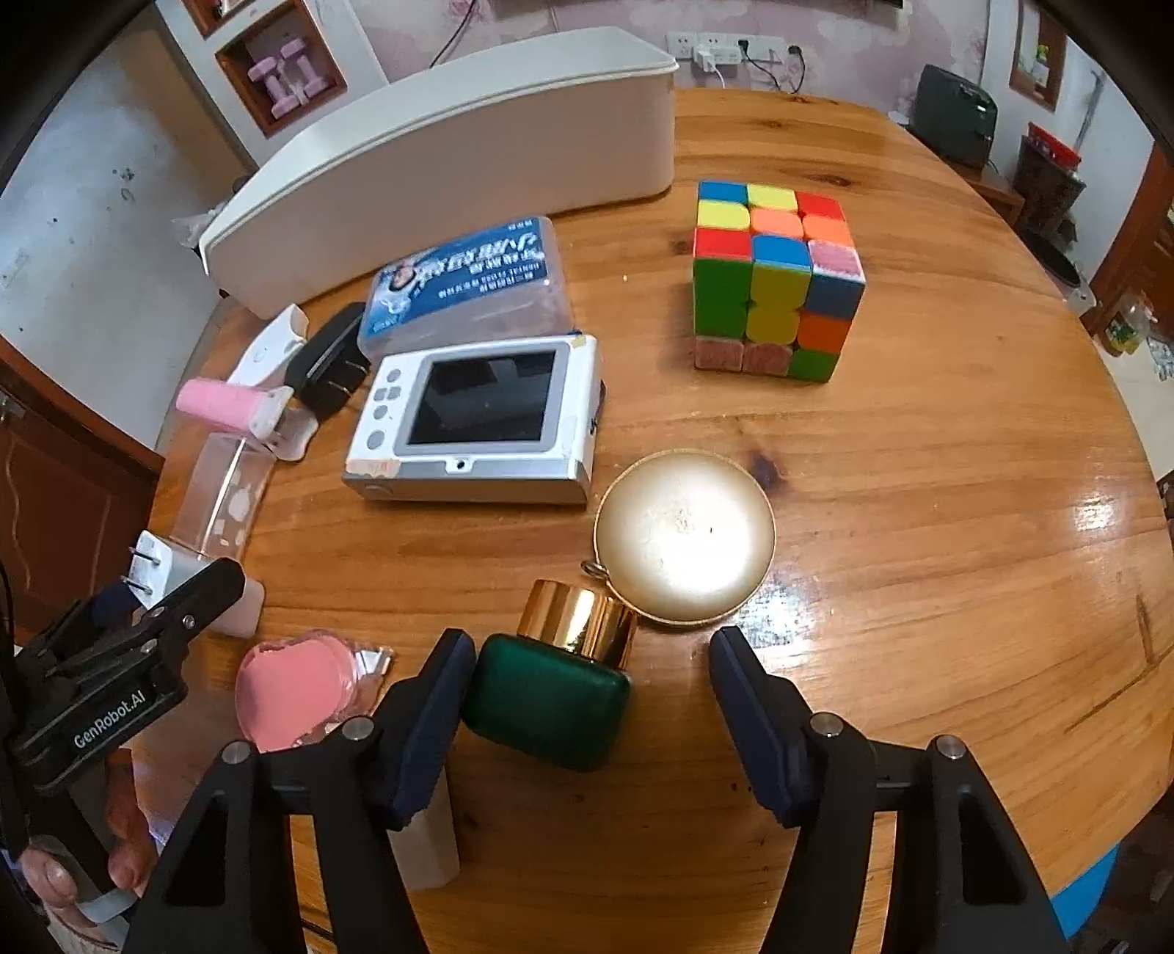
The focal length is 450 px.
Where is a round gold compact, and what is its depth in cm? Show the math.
Location: (682, 525)
Opposite edges: (599, 508), (769, 565)
Span in pixels = sqrt((769 - 599)**2 + (565 - 508)**2) = 179 px
Physical span ~ 5.0 cm
Distance = focal length * physical span / span in pixels = 450 * 5.0 / 179 = 12.6 cm
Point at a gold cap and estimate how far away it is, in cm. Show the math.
Location: (580, 621)
Opposite edges: (526, 602), (630, 638)
Span in pixels = sqrt((630 - 526)**2 + (638 - 602)**2) = 110 px
Physical span ~ 2.8 cm
Distance = focal length * physical span / span in pixels = 450 * 2.8 / 110 = 11.5 cm
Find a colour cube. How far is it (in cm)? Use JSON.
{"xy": [776, 263], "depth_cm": 10.6}
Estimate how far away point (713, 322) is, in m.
0.134
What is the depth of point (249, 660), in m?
0.129
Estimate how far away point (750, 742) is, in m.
0.080
